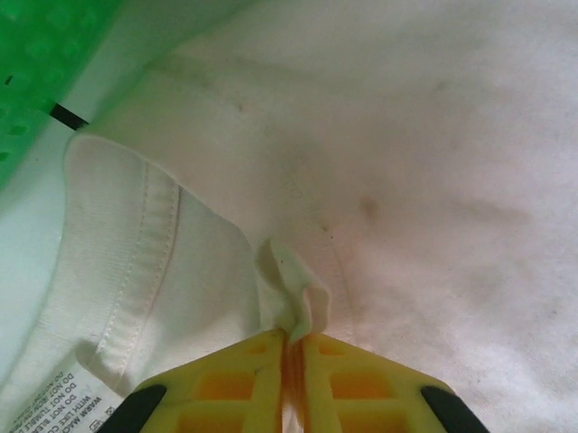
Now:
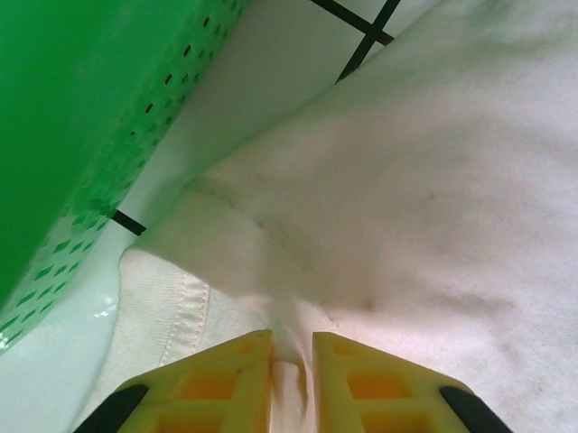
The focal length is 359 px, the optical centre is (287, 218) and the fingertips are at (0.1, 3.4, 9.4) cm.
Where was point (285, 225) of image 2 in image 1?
[270, 117]
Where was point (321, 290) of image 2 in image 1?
[315, 189]
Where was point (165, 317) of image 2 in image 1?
[124, 236]
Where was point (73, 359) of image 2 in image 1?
[10, 289]
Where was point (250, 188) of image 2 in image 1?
[228, 72]
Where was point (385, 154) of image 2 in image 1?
[389, 34]
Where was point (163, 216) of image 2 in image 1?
[120, 100]
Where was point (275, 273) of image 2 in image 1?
[258, 172]
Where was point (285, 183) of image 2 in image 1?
[270, 67]
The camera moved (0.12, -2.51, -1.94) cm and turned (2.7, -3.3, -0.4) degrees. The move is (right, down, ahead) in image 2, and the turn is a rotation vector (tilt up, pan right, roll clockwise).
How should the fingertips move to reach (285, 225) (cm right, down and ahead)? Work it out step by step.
Match in image 1: (270, 117)
Lens distortion: small
With the camera's turn undone = (270, 117) rotated by (-2.7, 3.3, 0.4) degrees = (291, 135)
Disparity in y = 135 - 225 = -90 px
Pixels from centre = 135 - 218 = -83 px
Depth = (focal length · move down - pixels from centre · move ahead) / disparity = (359 · (-2.51) - (-83) · (-1.94)) / (-90) = (-901.09 - 161.02) / (-90) = -1062.11 / (-90) = 11.8 cm
Right of the camera = (x - centre x) · depth / focal length = (285 - 287) · 11.8 / 359 = -0.1 cm
Down from the camera = (y - centre y) · depth / focal length = (225 - 218) · 11.8 / 359 = 0.2 cm
Offset = (right, down, depth) - fingertips = (-0.1, 0.2, 11.8) - (0.1, 3.4, 9.4) = (-0.2, -3.2, 2.4) cm
Between the fingers? no
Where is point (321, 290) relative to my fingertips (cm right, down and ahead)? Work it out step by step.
Match in image 1: (315, 189)
Lens distortion: small
With the camera's turn undone = (315, 189) rotated by (-2.7, 3.3, 0.4) degrees = (336, 206)
Disparity in y = 206 - 290 = -84 px
Pixels from centre = 206 - 218 = -12 px
Depth = (focal length · move down - pixels from centre · move ahead) / disparity = (359 · (-2.51) - (-12) · (-1.94)) / (-84) = (-901.09 - 23.28) / (-84) = -924.37 / (-84) = 11.0 cm
Right of the camera = (x - centre x) · depth / focal length = (321 - 287) · 11.0 / 359 = 1.0 cm
Down from the camera = (y - centre y) · depth / focal length = (290 - 218) · 11.0 / 359 = 2.2 cm
Offset = (right, down, depth) - fingertips = (1.0, 2.2, 11.0) - (0.1, 3.4, 9.4) = (0.9, -1.2, 1.6) cm
Between the fingers? no
